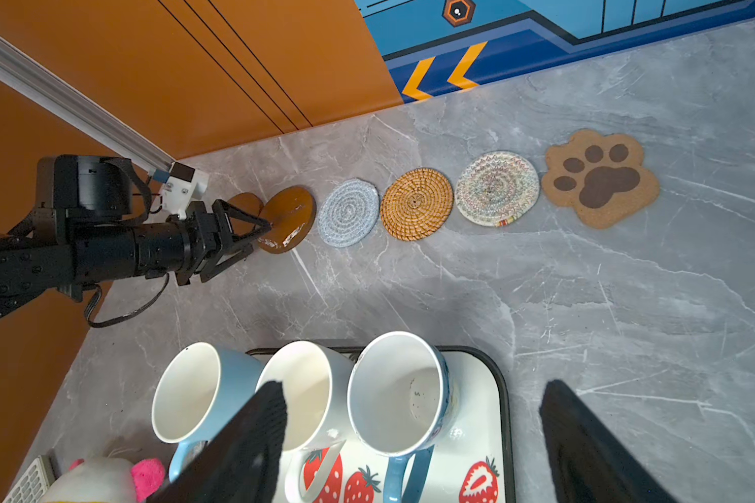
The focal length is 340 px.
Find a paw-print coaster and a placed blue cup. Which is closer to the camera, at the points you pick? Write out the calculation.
Paw-print coaster: pixel (597, 180), depth ≈ 39.6 cm
Placed blue cup: pixel (401, 385), depth ≈ 34.0 cm
Comparison: 34.0 < 39.6
Answer: placed blue cup
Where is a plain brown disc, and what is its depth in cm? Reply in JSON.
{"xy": [289, 209], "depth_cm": 54.9}
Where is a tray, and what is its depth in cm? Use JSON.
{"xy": [475, 444], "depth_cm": 31.8}
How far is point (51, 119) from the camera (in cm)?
64.0
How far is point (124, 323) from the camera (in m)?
0.581
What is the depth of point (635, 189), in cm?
37.6
